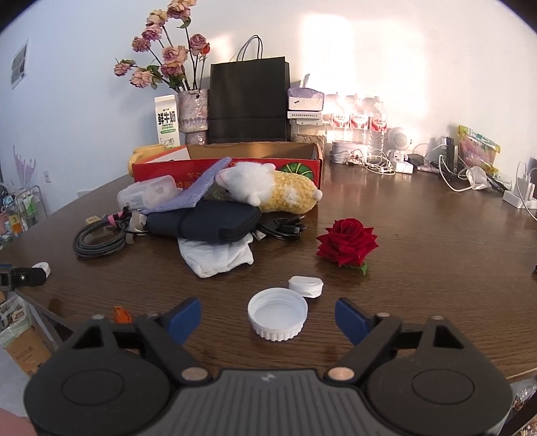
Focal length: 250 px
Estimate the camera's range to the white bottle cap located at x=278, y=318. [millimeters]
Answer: 164 mm or so.
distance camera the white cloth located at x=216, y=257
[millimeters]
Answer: Around 237 mm.
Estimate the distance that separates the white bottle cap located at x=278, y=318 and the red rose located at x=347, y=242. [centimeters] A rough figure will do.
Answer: I get 11 cm.
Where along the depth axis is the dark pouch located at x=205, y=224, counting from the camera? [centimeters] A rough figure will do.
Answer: It's about 25 cm away.
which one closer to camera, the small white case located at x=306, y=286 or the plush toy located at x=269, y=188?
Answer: That would be the small white case.
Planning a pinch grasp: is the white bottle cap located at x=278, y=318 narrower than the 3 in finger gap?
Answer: yes
